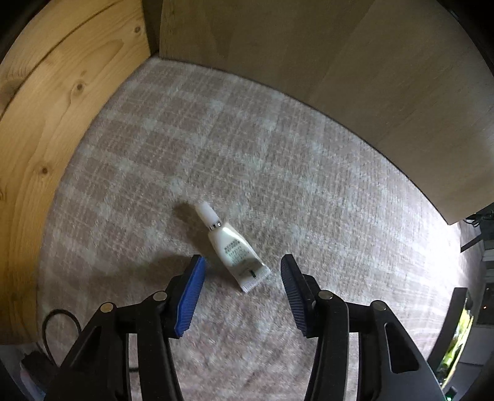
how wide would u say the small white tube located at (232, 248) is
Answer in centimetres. ~1.8 cm
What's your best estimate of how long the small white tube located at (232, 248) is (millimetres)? ~64 mm
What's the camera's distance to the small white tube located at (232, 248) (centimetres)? ~11.1 cm
